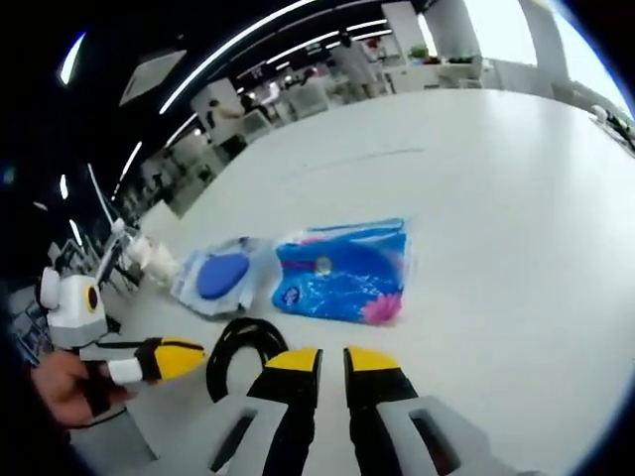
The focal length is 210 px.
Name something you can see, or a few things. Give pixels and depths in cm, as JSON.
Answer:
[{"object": "blue tissue pack", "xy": [344, 273], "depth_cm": 19.3}]

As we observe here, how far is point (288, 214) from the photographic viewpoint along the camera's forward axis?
1.030 ft

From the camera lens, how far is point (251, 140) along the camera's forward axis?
2.523 m

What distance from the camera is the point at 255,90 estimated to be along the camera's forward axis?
101.87 inches

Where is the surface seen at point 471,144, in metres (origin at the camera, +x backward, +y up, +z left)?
(-0.265, 0.176, -0.247)

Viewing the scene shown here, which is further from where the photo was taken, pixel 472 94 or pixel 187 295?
pixel 472 94

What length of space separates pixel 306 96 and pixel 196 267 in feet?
8.745

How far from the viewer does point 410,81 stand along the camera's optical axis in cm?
203.4

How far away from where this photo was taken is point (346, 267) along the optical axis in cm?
19.3

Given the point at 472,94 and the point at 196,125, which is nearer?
the point at 472,94

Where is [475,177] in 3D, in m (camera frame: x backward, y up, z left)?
(-0.215, 0.092, -0.195)

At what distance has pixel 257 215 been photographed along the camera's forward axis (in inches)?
13.95

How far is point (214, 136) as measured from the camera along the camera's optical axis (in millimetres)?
2515

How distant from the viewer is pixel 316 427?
4.48 inches

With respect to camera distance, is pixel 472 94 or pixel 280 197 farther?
pixel 472 94

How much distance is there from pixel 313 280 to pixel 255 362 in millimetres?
100

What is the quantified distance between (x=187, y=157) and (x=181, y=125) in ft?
2.415

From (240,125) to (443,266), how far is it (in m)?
3.073
